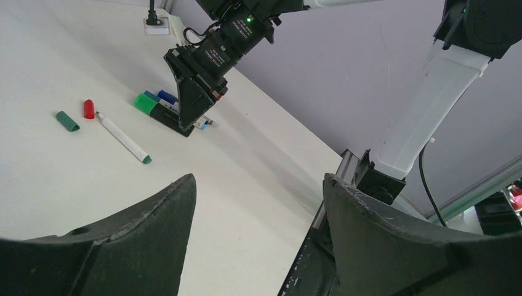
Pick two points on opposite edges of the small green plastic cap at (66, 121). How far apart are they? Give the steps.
Physical size ≈ 3.3 cm
Opposite edges: (58, 112), (76, 131)
Size in the image = √((76 - 58)² + (131 - 112)²) = 26 px
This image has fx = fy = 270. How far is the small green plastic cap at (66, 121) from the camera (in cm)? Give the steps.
Distance from the camera = focal length · physical size / size in the image = 270 · 3.3 / 26 = 34.3 cm
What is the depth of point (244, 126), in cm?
57.5
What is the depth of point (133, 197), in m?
0.326
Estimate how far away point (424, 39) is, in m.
0.606
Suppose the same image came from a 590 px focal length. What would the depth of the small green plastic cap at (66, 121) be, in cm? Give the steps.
Distance from the camera = focal length · physical size / size in the image = 590 · 3.3 / 26 = 74.9 cm
